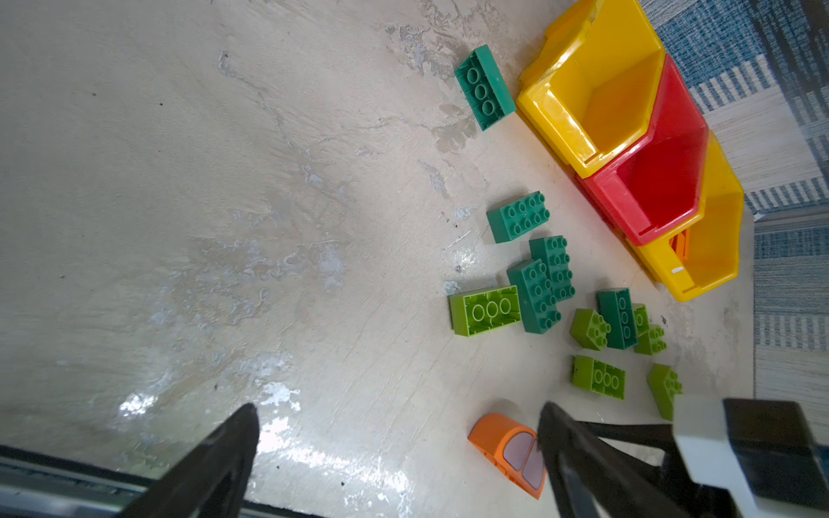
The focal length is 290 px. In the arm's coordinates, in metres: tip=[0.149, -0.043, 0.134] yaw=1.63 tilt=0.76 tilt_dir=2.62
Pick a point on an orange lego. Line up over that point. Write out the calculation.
Orange lego: pixel (502, 437)
Where the gripper would land: (311, 353)
Offset right in the picture ≈ 0.146 m
Offset up in the picture ≈ -0.069 m
Picture right, in the arm's axes = (cos(yaw), sin(yaw)) = (cos(1.63), sin(1.63)) = (-0.059, 0.998)
Picture up, in the arm's axes = (-sin(yaw), cos(yaw)) = (-0.998, -0.059)
Move = offset right × picture right + offset up × picture up = 0.146 × (-0.059, 0.998) + (-0.069) × (-0.998, -0.059) = (0.060, 0.150) m
Target = tip + move = (0.149, -0.043) + (0.060, 0.150) = (0.209, 0.107) m
Distance to move = √(0.060² + 0.150²) = 0.162 m
Lined up before the move (within 0.02 m)? 0.162 ≥ 0.02, so no
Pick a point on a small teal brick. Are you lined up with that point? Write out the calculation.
Small teal brick: pixel (522, 214)
Where the gripper would land: (311, 353)
Offset right in the picture ≈ 0.196 m
Offset up in the picture ≈ 0.112 m
Picture right, in the arm's axes = (cos(yaw), sin(yaw)) = (cos(1.63), sin(1.63)) = (-0.059, 0.998)
Picture up, in the arm's axes = (-sin(yaw), cos(yaw)) = (-0.998, -0.059)
Move = offset right × picture right + offset up × picture up = 0.196 × (-0.059, 0.998) + 0.112 × (-0.998, -0.059) = (-0.123, 0.189) m
Target = tip + move = (0.149, -0.043) + (-0.123, 0.189) = (0.026, 0.146) m
Distance to move = √((-0.123)² + 0.189²) = 0.225 m
Lined up (within 0.02 m)? 0.225 ≥ 0.02, so no
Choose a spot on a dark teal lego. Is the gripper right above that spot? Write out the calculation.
Dark teal lego: pixel (479, 76)
Where the gripper would land: (311, 353)
Offset right in the picture ≈ 0.143 m
Offset up in the picture ≈ 0.232 m
Picture right, in the arm's axes = (cos(yaw), sin(yaw)) = (cos(1.63), sin(1.63)) = (-0.059, 0.998)
Picture up, in the arm's axes = (-sin(yaw), cos(yaw)) = (-0.998, -0.059)
Move = offset right × picture right + offset up × picture up = 0.143 × (-0.059, 0.998) + 0.232 × (-0.998, -0.059) = (-0.240, 0.129) m
Target = tip + move = (0.149, -0.043) + (-0.240, 0.129) = (-0.091, 0.086) m
Distance to move = √((-0.240)² + 0.129²) = 0.272 m
Lined up (within 0.02 m)? 0.272 ≥ 0.02, so no
